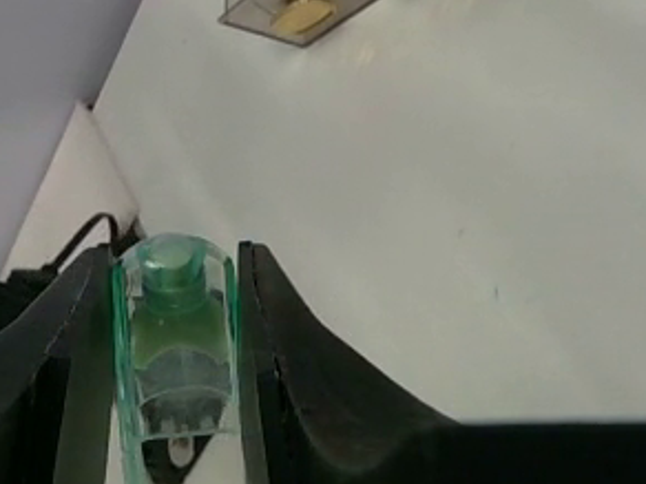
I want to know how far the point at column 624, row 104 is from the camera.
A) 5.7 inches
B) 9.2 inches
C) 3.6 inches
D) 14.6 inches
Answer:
D
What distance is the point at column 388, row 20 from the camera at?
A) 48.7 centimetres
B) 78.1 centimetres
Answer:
A
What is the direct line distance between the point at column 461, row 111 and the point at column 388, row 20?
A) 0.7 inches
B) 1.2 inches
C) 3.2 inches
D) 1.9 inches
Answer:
C
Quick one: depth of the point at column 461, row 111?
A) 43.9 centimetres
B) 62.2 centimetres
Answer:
A
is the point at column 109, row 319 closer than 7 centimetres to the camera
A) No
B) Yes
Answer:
A
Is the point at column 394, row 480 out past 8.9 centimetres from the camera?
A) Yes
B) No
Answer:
B
